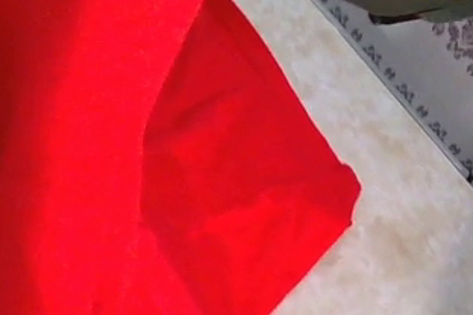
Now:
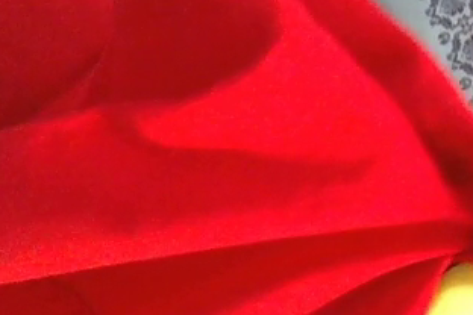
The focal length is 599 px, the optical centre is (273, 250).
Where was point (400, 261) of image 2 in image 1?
moved
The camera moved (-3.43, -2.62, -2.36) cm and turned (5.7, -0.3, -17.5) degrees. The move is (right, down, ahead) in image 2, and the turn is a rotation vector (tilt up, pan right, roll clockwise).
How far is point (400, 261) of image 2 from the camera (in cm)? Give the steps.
Match in image 1: it moved, so can't triangulate
Depth by eye ~ 10.8 cm
